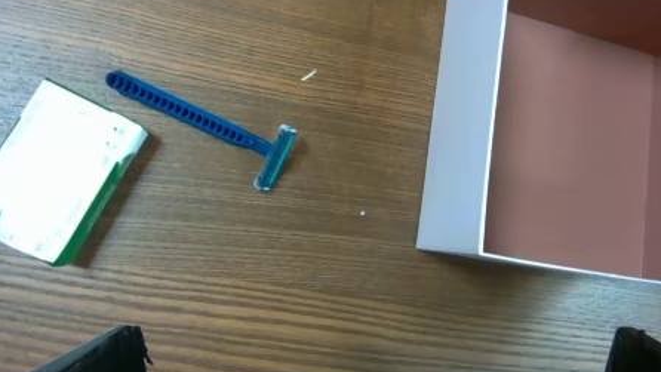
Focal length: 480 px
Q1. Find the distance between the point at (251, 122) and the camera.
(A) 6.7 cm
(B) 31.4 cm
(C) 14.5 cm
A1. B

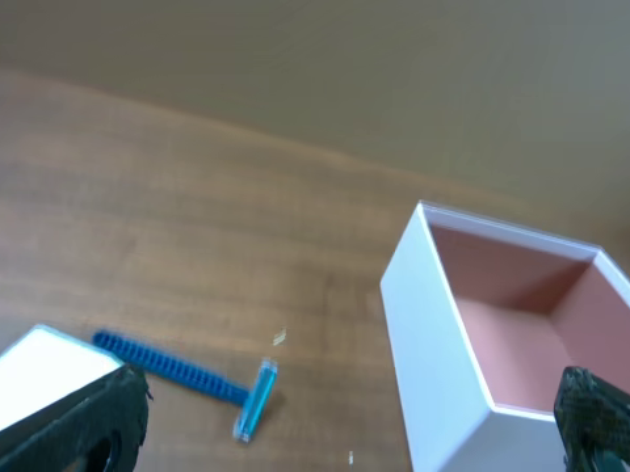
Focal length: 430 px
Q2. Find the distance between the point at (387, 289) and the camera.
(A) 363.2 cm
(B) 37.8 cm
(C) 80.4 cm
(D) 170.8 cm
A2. B

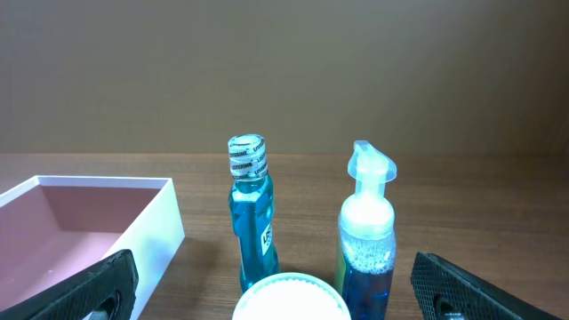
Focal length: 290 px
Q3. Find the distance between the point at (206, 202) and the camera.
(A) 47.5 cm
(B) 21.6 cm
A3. A

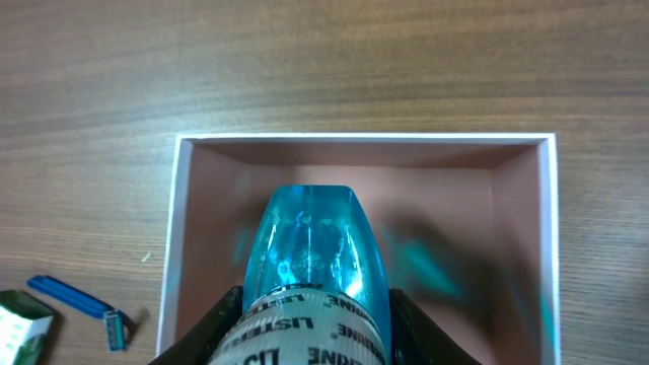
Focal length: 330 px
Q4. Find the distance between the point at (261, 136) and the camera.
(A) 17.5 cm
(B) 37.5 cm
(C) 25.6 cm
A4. A

